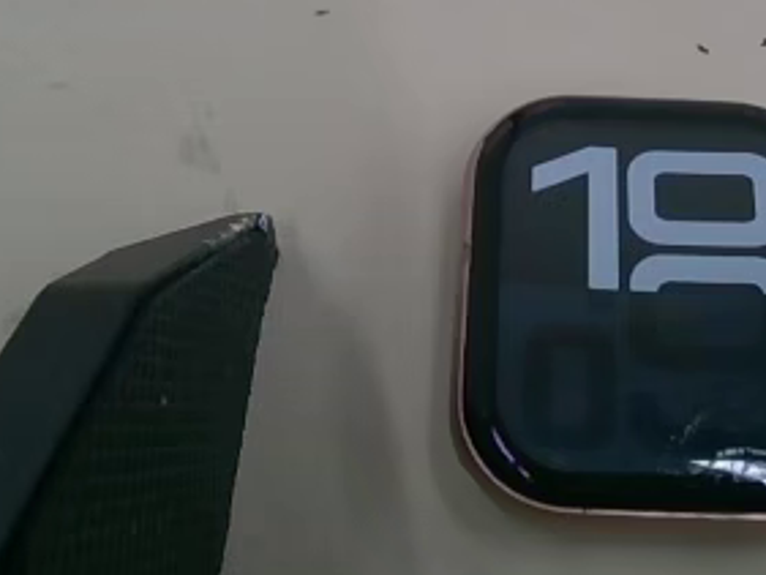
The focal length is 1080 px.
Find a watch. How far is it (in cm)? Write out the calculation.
Position in the image: (663, 303)
Opposite edges: (656, 517), (673, 103)
Apparent size = √((673 − 656)² + (517 − 103)²) = 414 px
Real size ≈ 3.9 cm
Distance from the camera = focal length × real size ÷ apparent size = 1080 × 3.9 ÷ 414 = 10.2 cm
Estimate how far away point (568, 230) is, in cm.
10.0
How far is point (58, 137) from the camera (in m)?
0.11
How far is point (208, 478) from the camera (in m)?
0.09
